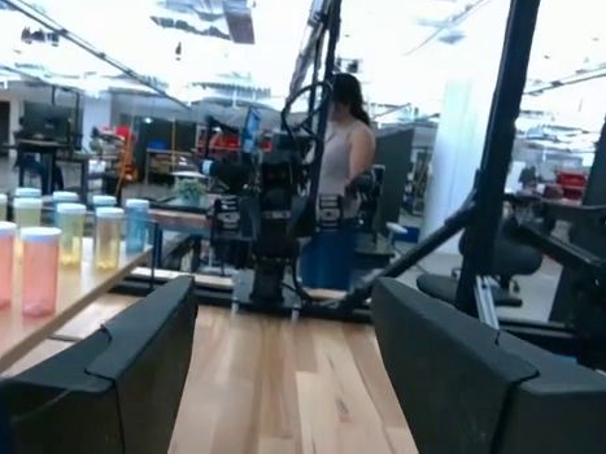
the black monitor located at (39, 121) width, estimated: 0.37 meters
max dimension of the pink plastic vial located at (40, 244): 0.06 meters
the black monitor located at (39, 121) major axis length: 0.57 meters
